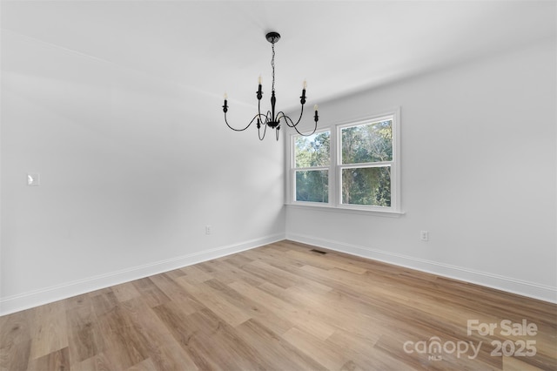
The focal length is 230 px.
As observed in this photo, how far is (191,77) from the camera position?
295cm

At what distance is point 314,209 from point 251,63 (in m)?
2.53

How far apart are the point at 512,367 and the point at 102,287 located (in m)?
3.50

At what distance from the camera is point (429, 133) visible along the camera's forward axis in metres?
2.88

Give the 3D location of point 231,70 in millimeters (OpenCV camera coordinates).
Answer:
(-557, -1354, 2744)

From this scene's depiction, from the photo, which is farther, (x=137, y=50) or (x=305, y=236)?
(x=305, y=236)

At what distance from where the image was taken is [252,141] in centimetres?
402

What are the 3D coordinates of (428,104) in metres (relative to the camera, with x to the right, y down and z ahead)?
(1.85, -1.00, 2.88)

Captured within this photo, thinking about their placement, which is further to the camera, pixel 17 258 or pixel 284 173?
pixel 284 173

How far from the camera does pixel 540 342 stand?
167 centimetres

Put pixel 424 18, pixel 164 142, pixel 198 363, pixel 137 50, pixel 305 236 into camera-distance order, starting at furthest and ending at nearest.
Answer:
1. pixel 305 236
2. pixel 164 142
3. pixel 137 50
4. pixel 424 18
5. pixel 198 363

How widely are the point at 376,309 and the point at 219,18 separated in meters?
2.81

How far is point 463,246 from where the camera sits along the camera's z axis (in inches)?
105

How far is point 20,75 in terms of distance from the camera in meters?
2.12

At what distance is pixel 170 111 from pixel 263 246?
254 cm

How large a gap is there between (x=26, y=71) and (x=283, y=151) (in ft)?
11.3

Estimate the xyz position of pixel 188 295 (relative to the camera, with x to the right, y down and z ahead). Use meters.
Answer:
(-0.91, 1.11, 2.37)

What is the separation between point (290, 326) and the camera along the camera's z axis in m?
1.86

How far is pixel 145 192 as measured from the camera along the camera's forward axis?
285cm

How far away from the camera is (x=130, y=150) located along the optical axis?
2.72 m

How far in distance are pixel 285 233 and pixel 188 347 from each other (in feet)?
10.2

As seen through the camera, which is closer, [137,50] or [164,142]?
[137,50]

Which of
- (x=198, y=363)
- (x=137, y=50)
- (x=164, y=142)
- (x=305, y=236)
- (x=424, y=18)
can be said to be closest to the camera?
(x=198, y=363)
